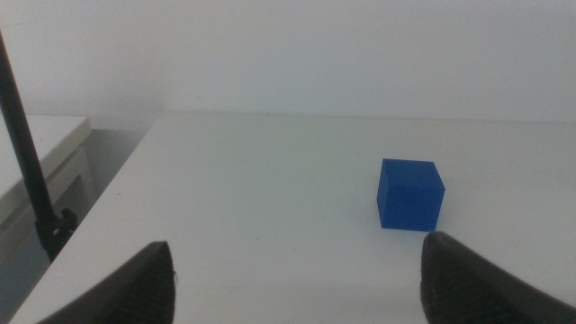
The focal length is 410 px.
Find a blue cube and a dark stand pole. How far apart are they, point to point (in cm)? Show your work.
Blue cube: pixel (409, 194), depth ≈ 36.7 cm
Dark stand pole: pixel (32, 171), depth ≈ 39.6 cm
Offset in the image plane ≈ 35.6 cm
Depth offset = 39.6 - 36.7 = 2.9 cm
Distance = √(offset in the image plane² + depth offset²) = √(35.6² + 2.9²) = 35.7 cm
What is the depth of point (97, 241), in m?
0.374
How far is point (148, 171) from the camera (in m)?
0.482
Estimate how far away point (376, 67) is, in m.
0.588
